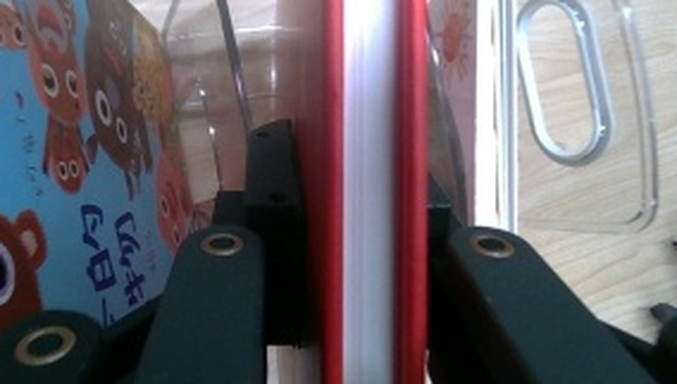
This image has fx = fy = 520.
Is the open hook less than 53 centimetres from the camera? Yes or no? Not in the image.
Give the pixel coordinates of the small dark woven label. Not in the image.
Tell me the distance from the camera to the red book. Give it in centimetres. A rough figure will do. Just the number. 7
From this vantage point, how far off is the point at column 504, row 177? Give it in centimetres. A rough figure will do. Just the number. 21
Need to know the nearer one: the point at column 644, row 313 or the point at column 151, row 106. point at column 151, row 106
